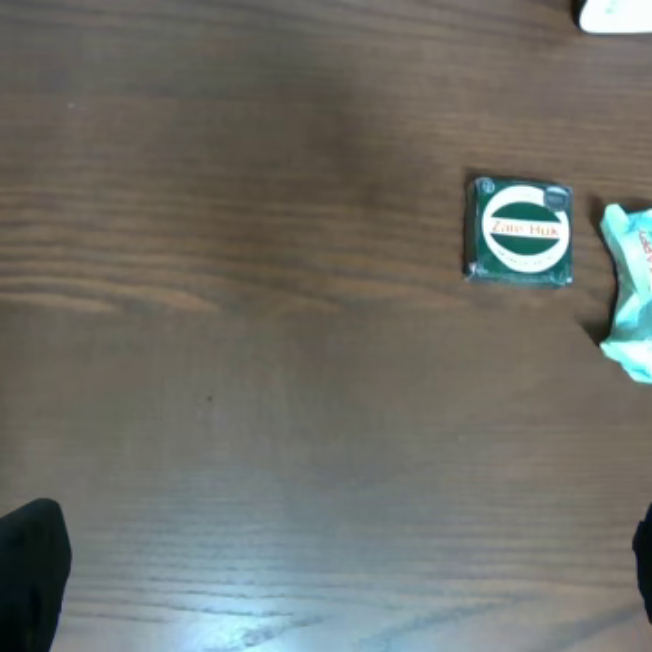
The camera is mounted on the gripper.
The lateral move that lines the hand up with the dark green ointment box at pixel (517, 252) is four inches to the right.
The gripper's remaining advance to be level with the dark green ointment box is eleven inches.
